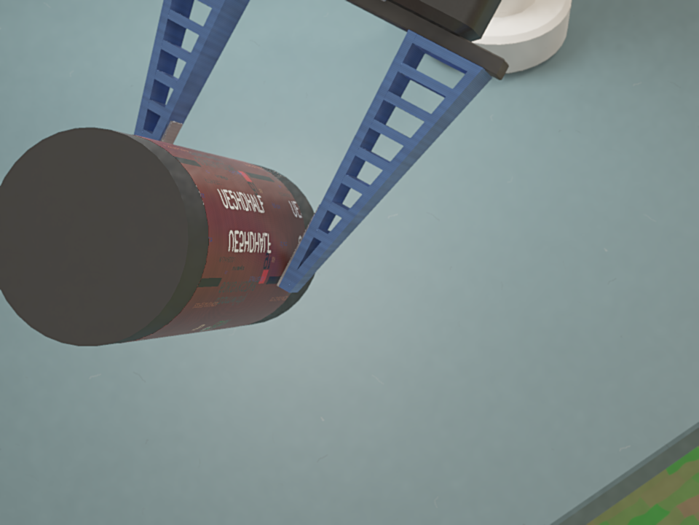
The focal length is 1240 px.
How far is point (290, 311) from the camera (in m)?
0.756
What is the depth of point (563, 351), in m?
0.733
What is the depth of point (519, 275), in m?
0.772
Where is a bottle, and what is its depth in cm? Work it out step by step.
Pixel: (143, 238)
Edge pixels: (157, 141), (157, 337)
Apparent size = 337 - 141 = 196 px
Real size ≈ 5.6 cm
Distance from the camera = focal length · real size / apparent size = 1240 · 5.6 / 196 = 35.4 cm
